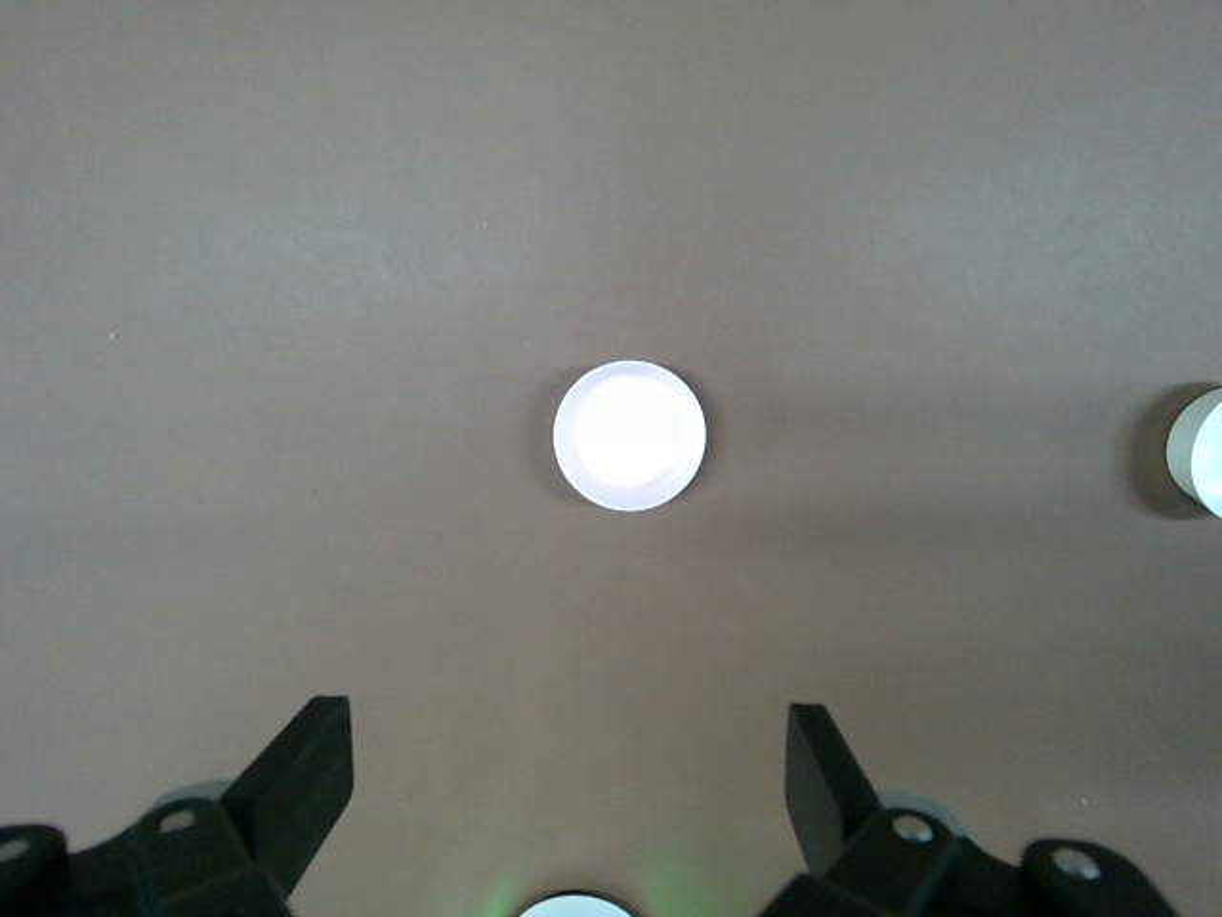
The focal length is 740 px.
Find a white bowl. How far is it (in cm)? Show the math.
Pixel: (631, 421)
Edges: (554, 436), (705, 436)
Size in the image = 705 − 554 = 151 px
Real size ≈ 12.2 cm
Distance from the camera = focal length × real size ÷ size in the image = 740 × 12.2 ÷ 151 = 59.8 cm
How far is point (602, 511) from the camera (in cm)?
63.8
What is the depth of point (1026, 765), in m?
0.670
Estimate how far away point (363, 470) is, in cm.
63.2
